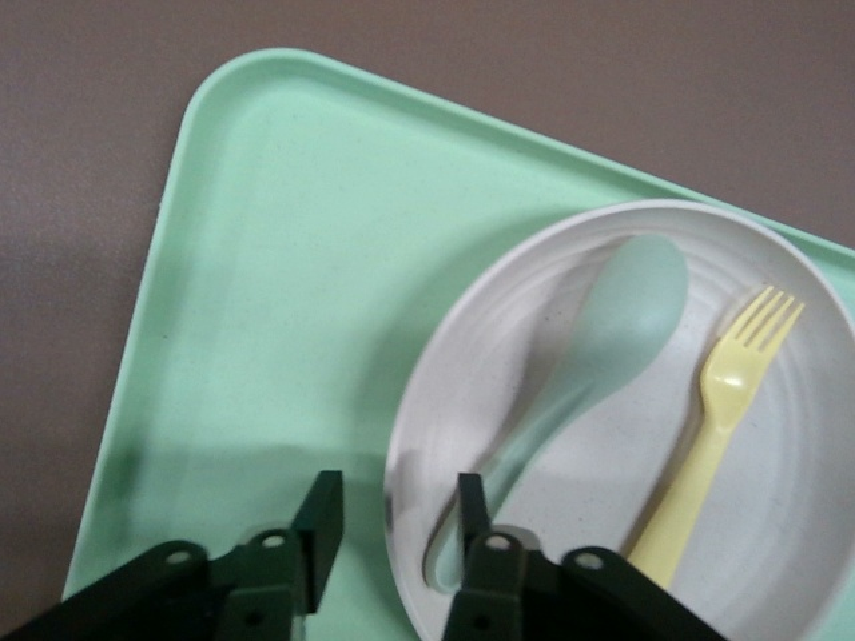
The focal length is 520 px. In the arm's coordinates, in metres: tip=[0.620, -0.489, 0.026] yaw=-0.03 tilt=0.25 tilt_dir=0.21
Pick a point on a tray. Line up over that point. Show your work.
Tray: at (339, 199)
Where the gripper would land: (399, 521)
Offset right in the picture ≈ -0.015 m
Offset up in the picture ≈ 0.106 m
Picture right, in the arm's axes = (cos(yaw), sin(yaw)) = (cos(-0.03), sin(-0.03)) = (1.000, -0.030)
Picture up, in the arm's axes = (-sin(yaw), cos(yaw)) = (0.030, 1.000)
Move = offset right × picture right + offset up × picture up = -0.015 × (1.000, -0.030) + 0.106 × (0.030, 1.000) = (-0.012, 0.106) m
Target = tip + move = (0.620, -0.489) + (-0.012, 0.106) = (0.608, -0.383) m
Length of the move = √((-0.012)² + 0.106²) = 0.107 m
Lined up already (within 0.02 m)? 0.107 ≥ 0.02, so no
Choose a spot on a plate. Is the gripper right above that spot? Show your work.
Plate: at (767, 560)
Where the gripper would land: (399, 521)
Offset right in the picture ≈ 0.156 m
Offset up in the picture ≈ -0.039 m
Picture right, in the arm's axes = (cos(yaw), sin(yaw)) = (cos(-0.03), sin(-0.03)) = (1.000, -0.030)
Picture up, in the arm's axes = (-sin(yaw), cos(yaw)) = (0.030, 1.000)
Move = offset right × picture right + offset up × picture up = 0.156 × (1.000, -0.030) + (-0.039) × (0.030, 1.000) = (0.155, -0.044) m
Target = tip + move = (0.620, -0.489) + (0.155, -0.044) = (0.775, -0.533) m
Length of the move = √(0.155² + (-0.044)²) = 0.161 m
Lined up (within 0.02 m)? 0.161 ≥ 0.02, so no
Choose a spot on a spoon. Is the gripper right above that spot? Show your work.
Spoon: at (631, 313)
Where the gripper would land: (399, 521)
Offset right in the picture ≈ 0.082 m
Offset up in the picture ≈ 0.064 m
Picture right, in the arm's axes = (cos(yaw), sin(yaw)) = (cos(-0.03), sin(-0.03)) = (1.000, -0.030)
Picture up, in the arm's axes = (-sin(yaw), cos(yaw)) = (0.030, 1.000)
Move = offset right × picture right + offset up × picture up = 0.082 × (1.000, -0.030) + 0.064 × (0.030, 1.000) = (0.084, 0.062) m
Target = tip + move = (0.620, -0.489) + (0.084, 0.062) = (0.704, -0.427) m
Length of the move = √(0.084² + 0.062²) = 0.104 m
Lined up (within 0.02 m)? 0.104 ≥ 0.02, so no
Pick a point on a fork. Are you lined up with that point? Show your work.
Fork: at (743, 353)
Where the gripper would land: (399, 521)
Offset right in the picture ≈ 0.140 m
Offset up in the picture ≈ 0.048 m
Picture right, in the arm's axes = (cos(yaw), sin(yaw)) = (cos(-0.03), sin(-0.03)) = (1.000, -0.030)
Picture up, in the arm's axes = (-sin(yaw), cos(yaw)) = (0.030, 1.000)
Move = offset right × picture right + offset up × picture up = 0.140 × (1.000, -0.030) + 0.048 × (0.030, 1.000) = (0.141, 0.044) m
Target = tip + move = (0.620, -0.489) + (0.141, 0.044) = (0.761, -0.445) m
Length of the move = √(0.141² + 0.044²) = 0.148 m
Lined up (within 0.02 m)? 0.148 ≥ 0.02, so no
